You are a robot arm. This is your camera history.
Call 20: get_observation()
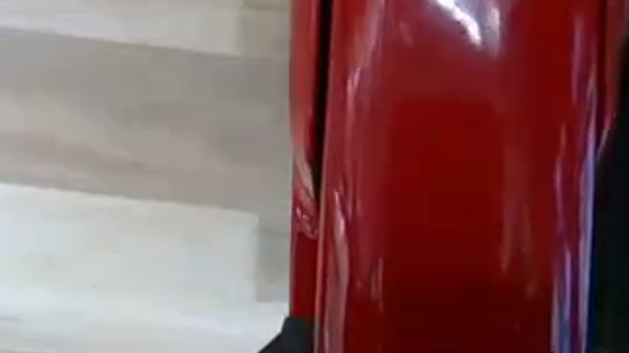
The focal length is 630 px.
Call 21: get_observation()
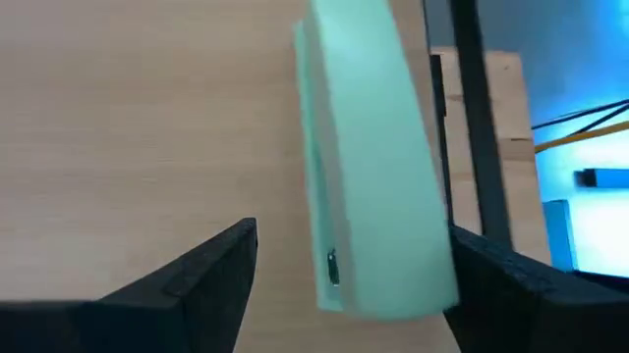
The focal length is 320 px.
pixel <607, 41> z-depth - 114.6 cm
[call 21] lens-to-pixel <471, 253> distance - 7.8 cm
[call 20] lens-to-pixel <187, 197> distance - 16.8 cm
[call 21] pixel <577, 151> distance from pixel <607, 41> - 40.3 cm
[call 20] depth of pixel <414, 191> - 6.1 cm
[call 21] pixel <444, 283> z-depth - 8.3 cm
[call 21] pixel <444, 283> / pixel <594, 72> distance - 146.2 cm
